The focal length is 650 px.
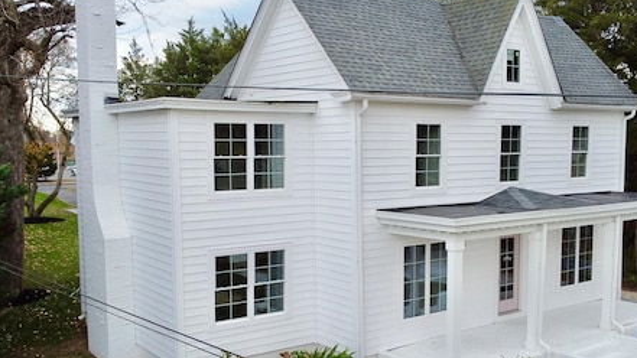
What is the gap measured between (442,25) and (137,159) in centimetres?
799

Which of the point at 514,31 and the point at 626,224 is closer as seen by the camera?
the point at 514,31

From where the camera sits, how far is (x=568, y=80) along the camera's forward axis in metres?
17.1

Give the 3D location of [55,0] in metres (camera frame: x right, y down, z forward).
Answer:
(-6.91, -4.68, 17.69)

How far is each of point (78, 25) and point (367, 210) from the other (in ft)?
23.5

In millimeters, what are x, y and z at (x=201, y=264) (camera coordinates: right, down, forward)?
(-2195, 1619, 12302)

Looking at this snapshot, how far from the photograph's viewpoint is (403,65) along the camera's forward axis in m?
14.1

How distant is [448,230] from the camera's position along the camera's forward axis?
11913mm

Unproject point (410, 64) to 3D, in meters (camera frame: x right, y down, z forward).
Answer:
(2.03, -2.51, 14.29)

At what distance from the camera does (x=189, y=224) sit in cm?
1215

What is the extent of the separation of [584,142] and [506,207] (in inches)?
185

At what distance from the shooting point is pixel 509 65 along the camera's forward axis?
15087 millimetres

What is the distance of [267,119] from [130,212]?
3621 mm

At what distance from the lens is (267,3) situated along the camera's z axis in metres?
14.5

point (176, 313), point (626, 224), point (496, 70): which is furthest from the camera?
point (626, 224)

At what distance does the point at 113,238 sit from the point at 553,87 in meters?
10.7

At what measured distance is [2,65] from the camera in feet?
58.2

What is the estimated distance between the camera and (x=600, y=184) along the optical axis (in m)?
17.6

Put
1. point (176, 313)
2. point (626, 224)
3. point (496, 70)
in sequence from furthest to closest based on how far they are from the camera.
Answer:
point (626, 224) > point (496, 70) > point (176, 313)

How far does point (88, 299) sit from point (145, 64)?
84.0 ft

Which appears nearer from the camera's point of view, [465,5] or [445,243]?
[445,243]

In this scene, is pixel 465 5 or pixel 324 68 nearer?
pixel 324 68

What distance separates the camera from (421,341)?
45.6ft
